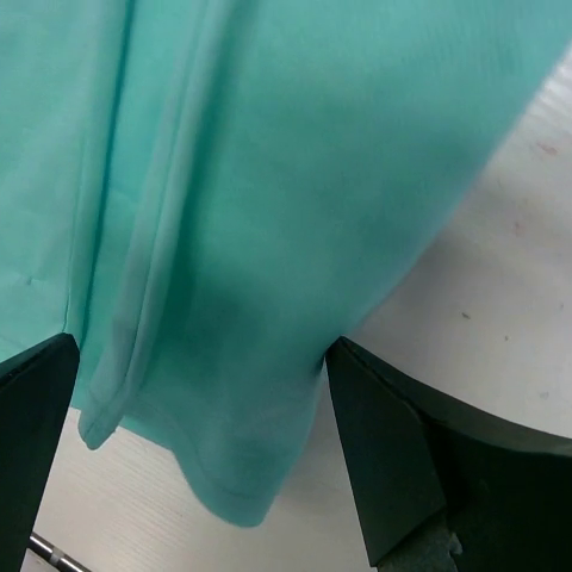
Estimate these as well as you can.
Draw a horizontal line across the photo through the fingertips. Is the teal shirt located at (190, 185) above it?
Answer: Yes.
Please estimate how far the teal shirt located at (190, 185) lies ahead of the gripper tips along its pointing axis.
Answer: Looks like 42 mm.
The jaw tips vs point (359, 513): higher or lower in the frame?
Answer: In the frame, the jaw tips appear higher than point (359, 513).
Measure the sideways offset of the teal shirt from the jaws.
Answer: Around 4 mm to the left.
